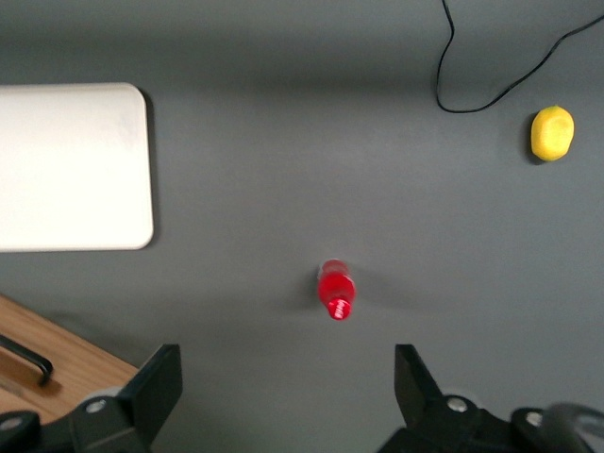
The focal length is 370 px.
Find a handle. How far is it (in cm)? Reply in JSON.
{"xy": [7, 343], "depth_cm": 50.4}
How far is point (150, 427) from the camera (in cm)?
11.5
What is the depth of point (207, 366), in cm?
63.6
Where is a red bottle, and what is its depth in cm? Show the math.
Position in the image: (336, 290)
Opposite edges: (318, 290), (355, 290)
Size in pixels = 355 - 318 = 37 px
True size ≈ 4.9 cm
Depth = focal length × true size / size in pixels = 370 × 4.9 / 37 = 49.0 cm
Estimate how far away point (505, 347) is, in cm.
62.1
